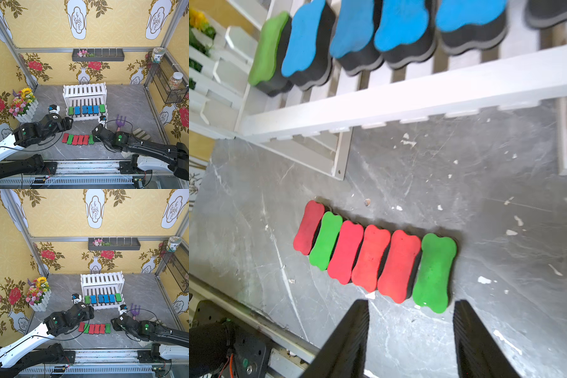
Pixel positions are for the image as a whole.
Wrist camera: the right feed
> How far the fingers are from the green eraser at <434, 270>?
Roughly 5.3 inches
